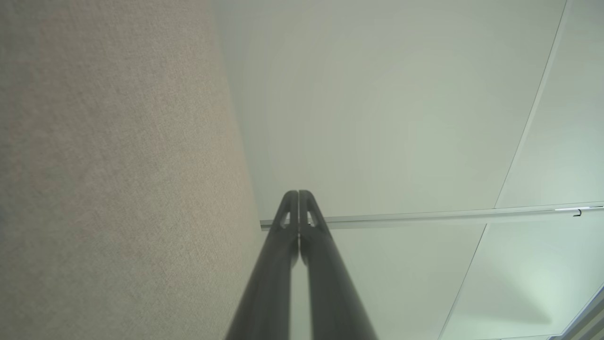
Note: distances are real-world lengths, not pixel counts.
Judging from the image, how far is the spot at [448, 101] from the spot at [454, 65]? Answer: Straight line: 7.9 centimetres.
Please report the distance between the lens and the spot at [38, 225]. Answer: Around 11.4 centimetres.
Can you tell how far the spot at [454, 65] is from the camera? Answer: About 50.3 centimetres.
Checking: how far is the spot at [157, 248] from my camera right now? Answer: I'd estimate 19.5 centimetres.
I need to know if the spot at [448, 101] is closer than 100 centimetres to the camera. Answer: yes
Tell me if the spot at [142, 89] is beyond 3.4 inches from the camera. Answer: yes
